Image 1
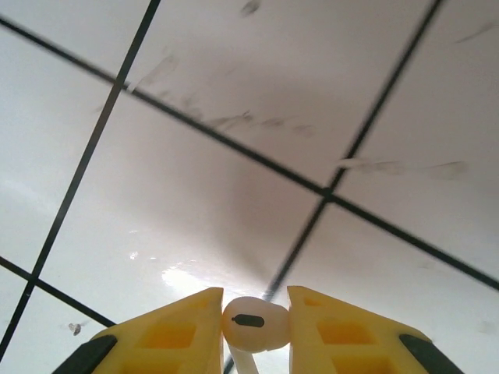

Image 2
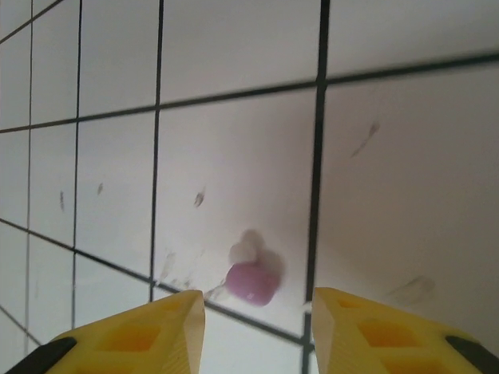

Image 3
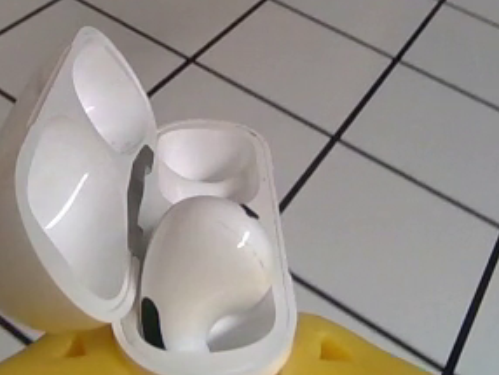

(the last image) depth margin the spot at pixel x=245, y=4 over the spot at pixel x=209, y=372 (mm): 400
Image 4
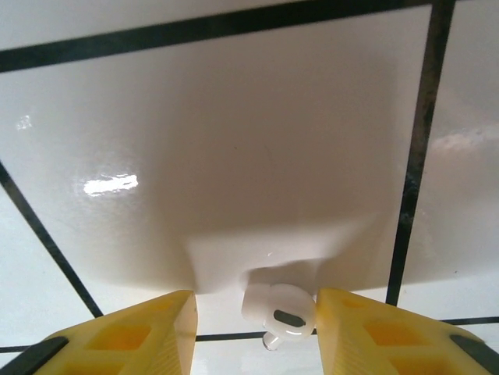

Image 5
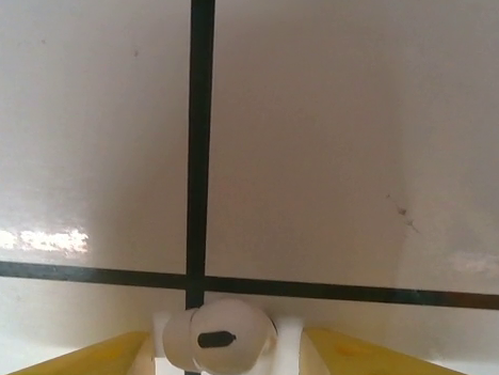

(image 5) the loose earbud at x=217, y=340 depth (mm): 80
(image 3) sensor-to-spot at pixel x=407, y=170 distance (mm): 395
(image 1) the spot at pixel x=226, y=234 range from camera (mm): 132
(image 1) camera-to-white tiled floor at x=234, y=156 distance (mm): 128
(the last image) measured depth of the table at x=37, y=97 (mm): 73
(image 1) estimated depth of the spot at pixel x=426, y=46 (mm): 116
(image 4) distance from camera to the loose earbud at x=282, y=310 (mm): 87
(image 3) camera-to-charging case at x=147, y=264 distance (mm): 81
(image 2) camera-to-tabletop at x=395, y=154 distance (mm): 102
